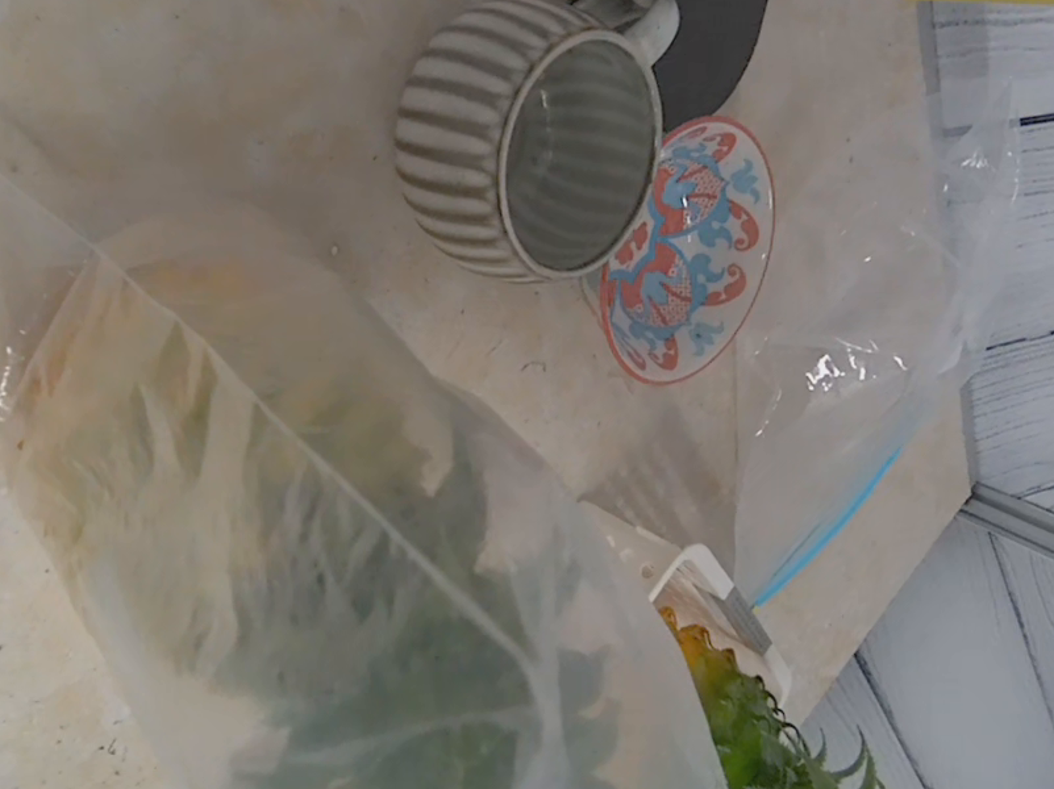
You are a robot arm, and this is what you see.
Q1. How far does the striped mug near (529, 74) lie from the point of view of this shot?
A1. 30.6 centimetres

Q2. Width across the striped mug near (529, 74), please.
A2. 10.6 centimetres

